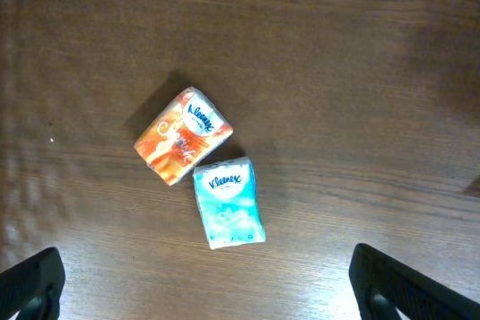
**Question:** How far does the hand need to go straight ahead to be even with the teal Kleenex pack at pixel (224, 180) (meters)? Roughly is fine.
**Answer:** approximately 0.15 m

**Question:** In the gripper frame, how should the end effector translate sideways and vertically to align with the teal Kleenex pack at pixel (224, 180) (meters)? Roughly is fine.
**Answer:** 0.01 m to the right / 0.05 m down

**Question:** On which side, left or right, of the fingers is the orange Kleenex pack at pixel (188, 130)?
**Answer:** left

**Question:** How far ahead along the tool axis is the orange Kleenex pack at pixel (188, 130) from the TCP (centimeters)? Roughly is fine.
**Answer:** approximately 17 cm

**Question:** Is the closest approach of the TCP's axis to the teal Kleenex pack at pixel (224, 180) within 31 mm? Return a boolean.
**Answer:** false

